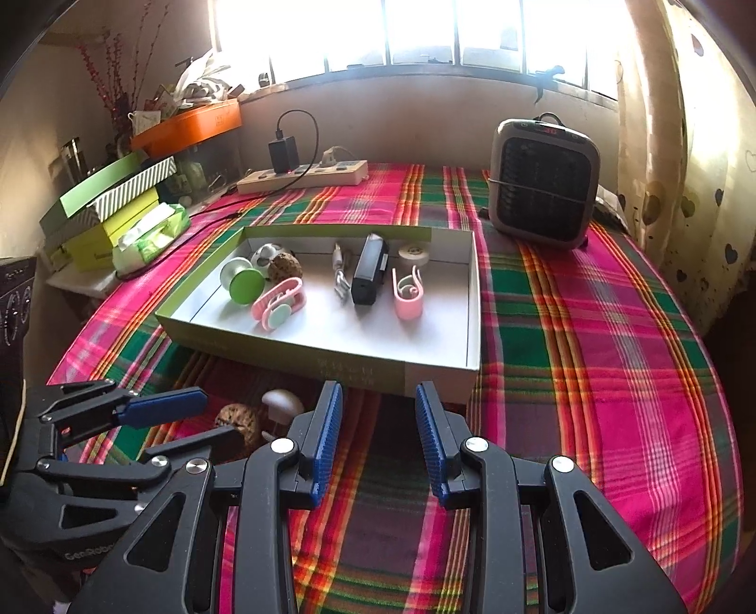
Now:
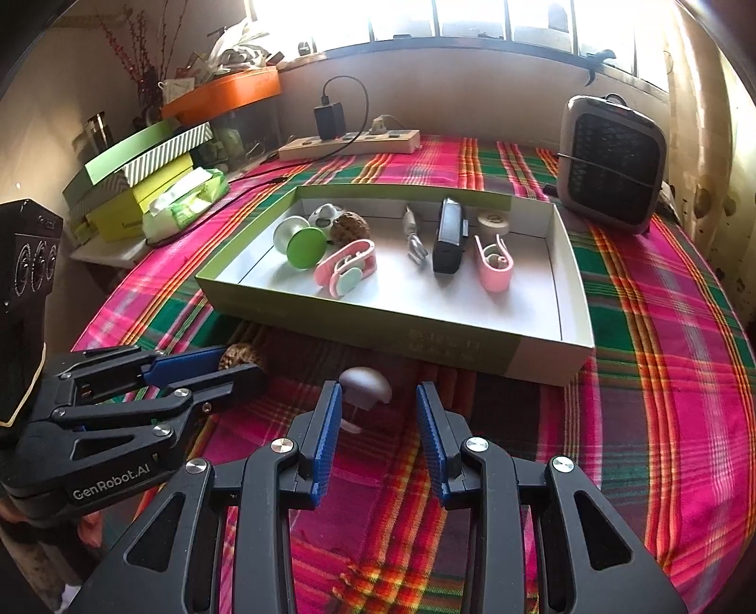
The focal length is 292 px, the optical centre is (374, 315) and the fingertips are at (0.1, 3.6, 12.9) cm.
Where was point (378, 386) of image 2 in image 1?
[293, 406]
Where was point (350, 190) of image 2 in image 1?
[289, 230]
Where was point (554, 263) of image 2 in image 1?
[470, 288]
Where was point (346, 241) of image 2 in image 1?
[279, 279]
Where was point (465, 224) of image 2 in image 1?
[384, 259]
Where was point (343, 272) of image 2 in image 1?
[274, 308]
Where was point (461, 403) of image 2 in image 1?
[366, 422]
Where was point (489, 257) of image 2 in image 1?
[403, 288]
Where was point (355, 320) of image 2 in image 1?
[280, 352]
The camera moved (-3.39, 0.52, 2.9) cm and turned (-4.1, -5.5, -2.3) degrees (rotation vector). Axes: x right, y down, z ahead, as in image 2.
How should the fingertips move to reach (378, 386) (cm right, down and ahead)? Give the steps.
Match in image 1: (293, 406)
Lens distortion: too large to triangulate
Estimated depth: about 12.6 cm
Right of the camera = (x - centre x) * depth / focal length = (378 - 374) * 12.6 / 292 = 0.2 cm
Down from the camera = (y - centre y) * depth / focal length = (386 - 315) * 12.6 / 292 = 3.1 cm
Offset = (right, down, depth) - fingertips = (0.2, 3.1, 12.6) - (0.1, 3.6, 12.9) = (0.1, -0.5, -0.3) cm
Is that point where the fingertips would close? yes
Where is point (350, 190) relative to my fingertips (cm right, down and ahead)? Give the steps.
Match in image 1: (289, 230)
Lens distortion: too large to triangulate
Estimated depth: about 24.6 cm
Right of the camera: about -2.2 cm
Down from the camera: about -11.4 cm
Offset = (right, down, depth) - fingertips = (-2.2, -11.4, 24.6) - (0.1, 3.6, 12.9) = (-2.3, -15.0, 11.7) cm
Is that point where the fingertips would close? no
